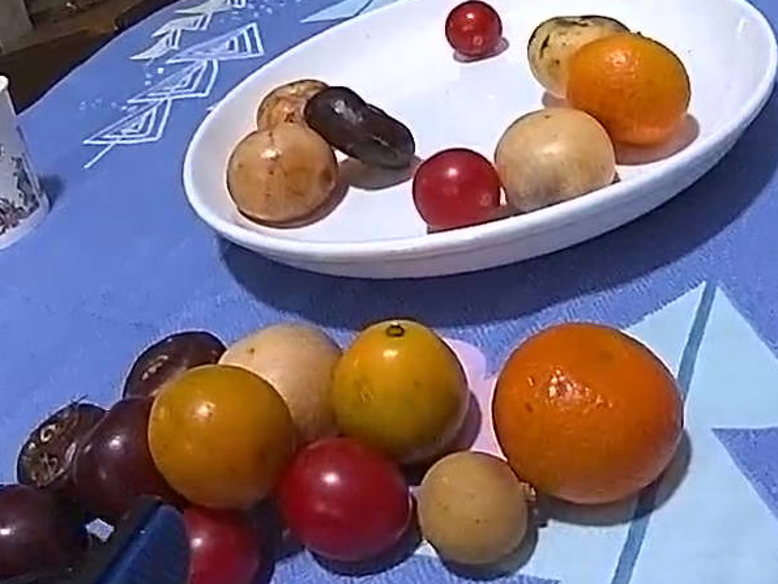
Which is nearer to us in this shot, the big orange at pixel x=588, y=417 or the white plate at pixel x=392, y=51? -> the big orange
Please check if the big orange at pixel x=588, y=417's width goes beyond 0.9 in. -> yes
